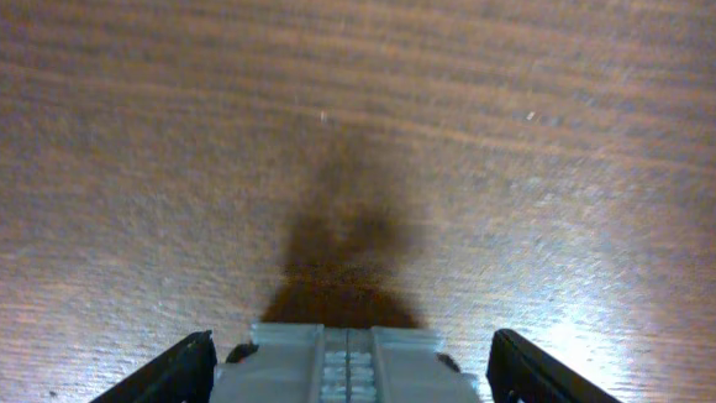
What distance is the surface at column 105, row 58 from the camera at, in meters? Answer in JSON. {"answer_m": 0.116}
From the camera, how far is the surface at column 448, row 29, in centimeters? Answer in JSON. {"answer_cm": 11.7}
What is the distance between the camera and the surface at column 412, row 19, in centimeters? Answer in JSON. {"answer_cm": 11.7}
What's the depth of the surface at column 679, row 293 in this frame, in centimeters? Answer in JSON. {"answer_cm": 12.6}
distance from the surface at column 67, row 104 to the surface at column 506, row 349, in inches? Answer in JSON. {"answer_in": 5.3}
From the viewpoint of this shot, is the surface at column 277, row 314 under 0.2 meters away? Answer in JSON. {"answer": true}
